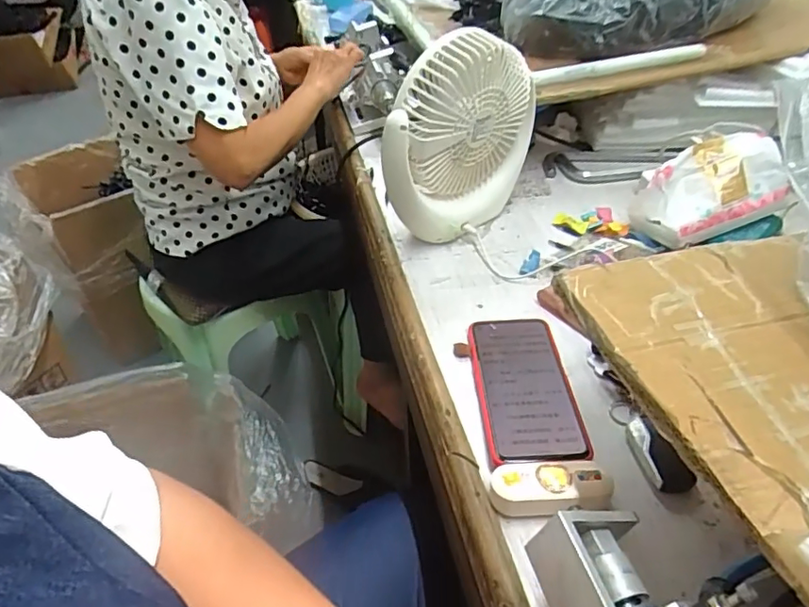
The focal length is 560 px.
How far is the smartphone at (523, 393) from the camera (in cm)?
48.4
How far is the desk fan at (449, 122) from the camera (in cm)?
62.0
